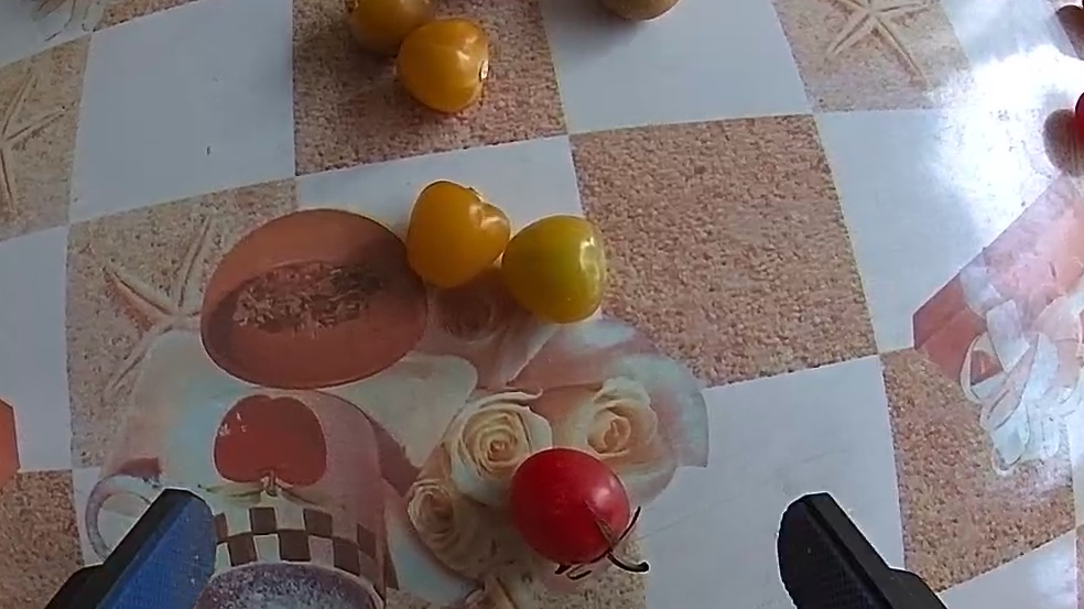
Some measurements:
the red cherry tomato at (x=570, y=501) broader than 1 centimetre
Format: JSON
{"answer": true}
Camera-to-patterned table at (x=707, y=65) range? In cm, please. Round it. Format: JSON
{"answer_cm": 16}
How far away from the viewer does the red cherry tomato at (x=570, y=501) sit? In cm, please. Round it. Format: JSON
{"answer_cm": 12}
